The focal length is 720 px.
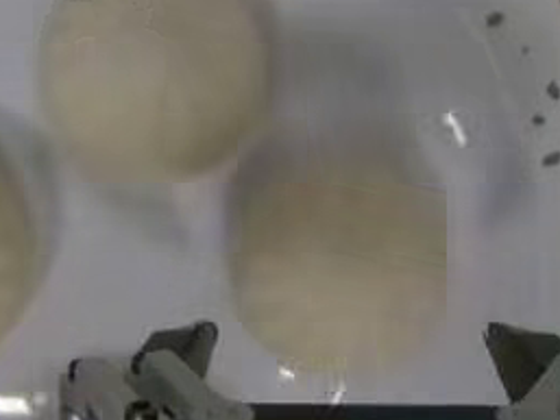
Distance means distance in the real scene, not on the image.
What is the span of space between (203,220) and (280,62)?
6.6 centimetres

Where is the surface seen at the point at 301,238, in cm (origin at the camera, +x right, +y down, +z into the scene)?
(0.9, 1.0, 27.5)

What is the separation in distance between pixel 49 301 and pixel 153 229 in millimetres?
44

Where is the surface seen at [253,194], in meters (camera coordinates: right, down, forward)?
(-0.010, -0.006, 0.271)

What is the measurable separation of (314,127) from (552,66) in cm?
10.8

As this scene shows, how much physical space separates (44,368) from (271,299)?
8.4cm

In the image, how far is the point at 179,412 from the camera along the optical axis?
0.16 metres

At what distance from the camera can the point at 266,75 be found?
0.27 meters

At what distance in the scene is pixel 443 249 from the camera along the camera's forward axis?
0.925 feet

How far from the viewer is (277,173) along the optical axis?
272 mm

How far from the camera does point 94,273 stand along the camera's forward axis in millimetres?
262

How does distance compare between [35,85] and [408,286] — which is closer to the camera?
[35,85]

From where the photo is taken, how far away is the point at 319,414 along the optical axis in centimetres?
16.4

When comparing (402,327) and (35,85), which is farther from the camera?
(402,327)

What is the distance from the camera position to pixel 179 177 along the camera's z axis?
0.872 ft

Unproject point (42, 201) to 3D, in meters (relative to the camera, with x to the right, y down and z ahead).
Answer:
(-0.084, -0.003, 0.258)

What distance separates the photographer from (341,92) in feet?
0.90

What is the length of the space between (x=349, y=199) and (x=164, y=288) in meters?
0.08

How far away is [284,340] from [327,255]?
1.42 inches

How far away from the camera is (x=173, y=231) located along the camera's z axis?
26.7 centimetres
